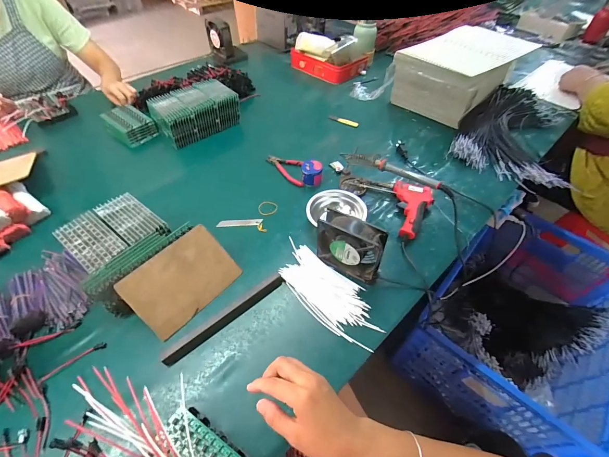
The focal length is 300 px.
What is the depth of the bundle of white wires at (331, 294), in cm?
56.2
